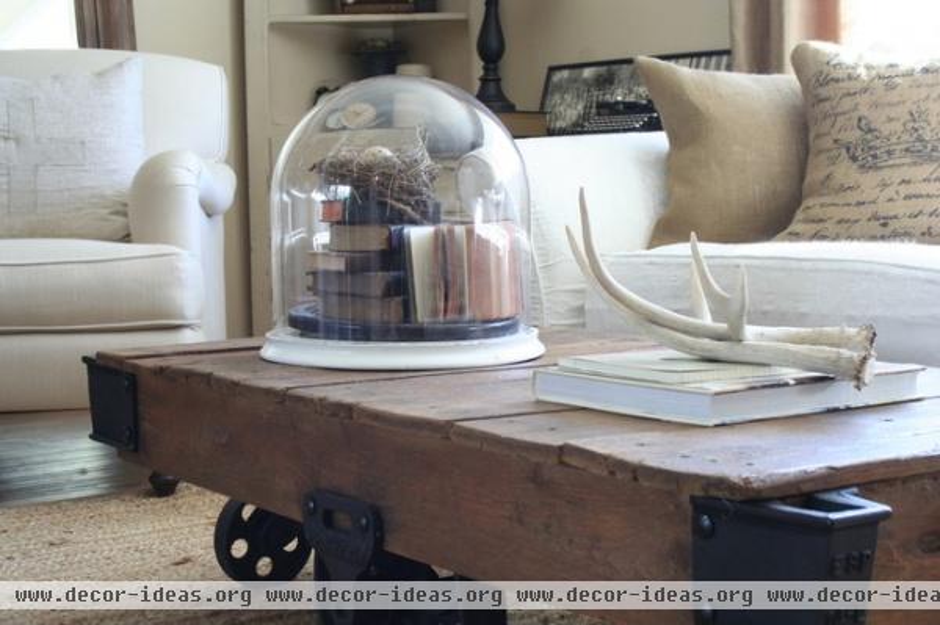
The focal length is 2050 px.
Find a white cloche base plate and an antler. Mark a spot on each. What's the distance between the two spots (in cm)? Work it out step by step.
White cloche base plate: at (400, 353), depth ≈ 240.5 cm
Antler: at (735, 328), depth ≈ 208.6 cm
Difference across the image ≈ 35.4 cm
Depth difference = 240.5 - 208.6 = 31.9 cm
Distance = sqrt(difference across the image^2 + depth difference^2) = sqrt(35.4^2 + 31.9^2) = 47.7 cm
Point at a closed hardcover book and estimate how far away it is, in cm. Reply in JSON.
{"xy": [727, 395], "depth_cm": 198.8}
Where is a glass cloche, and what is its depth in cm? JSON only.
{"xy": [400, 234], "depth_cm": 247.6}
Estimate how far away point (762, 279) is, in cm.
313.1
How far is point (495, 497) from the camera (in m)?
1.981
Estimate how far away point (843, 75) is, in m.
3.578
